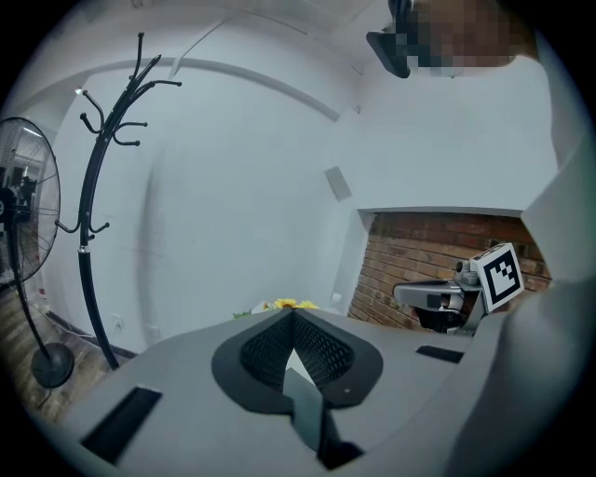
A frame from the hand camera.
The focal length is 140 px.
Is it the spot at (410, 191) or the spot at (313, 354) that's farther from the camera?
The spot at (410, 191) is more distant.
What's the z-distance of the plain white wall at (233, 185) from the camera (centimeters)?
Close to 70.5 centimetres.
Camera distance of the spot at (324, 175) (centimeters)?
Its depth is about 92.9 centimetres.
